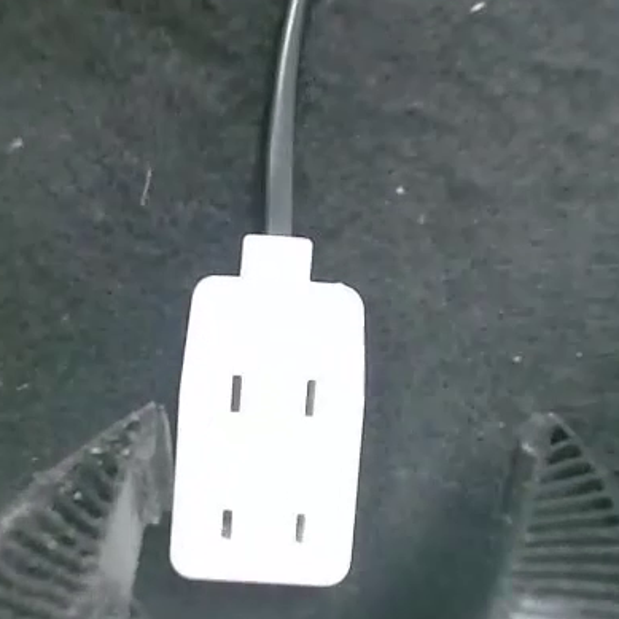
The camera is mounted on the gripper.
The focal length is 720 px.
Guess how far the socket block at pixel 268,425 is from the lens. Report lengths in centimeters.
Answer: Close to 12.4 cm.
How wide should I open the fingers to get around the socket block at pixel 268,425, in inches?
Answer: Best guess: 1.2 in.
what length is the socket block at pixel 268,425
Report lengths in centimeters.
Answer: 6.0 cm or so.
